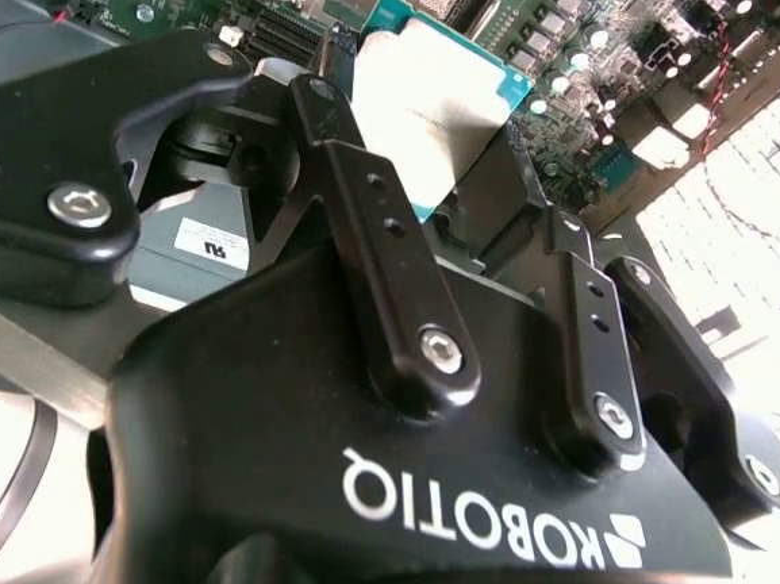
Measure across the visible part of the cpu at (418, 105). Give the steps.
Real span ≈ 4.9 cm
Edges: (357, 58), (480, 153)
Apparent span = √((480 − 357)² + (153 − 58)²) = 155 px
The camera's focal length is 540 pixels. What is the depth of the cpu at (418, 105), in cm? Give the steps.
Distance from the camera = focal length × real span ÷ apparent span = 540 × 4.9 ÷ 155 = 17.1 cm
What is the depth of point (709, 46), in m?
0.239
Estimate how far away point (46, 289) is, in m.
0.071
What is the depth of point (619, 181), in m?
0.283
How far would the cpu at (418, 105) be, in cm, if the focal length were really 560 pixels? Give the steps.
Distance from the camera = focal length × real span ÷ apparent span = 560 × 4.9 ÷ 155 = 17.7 cm
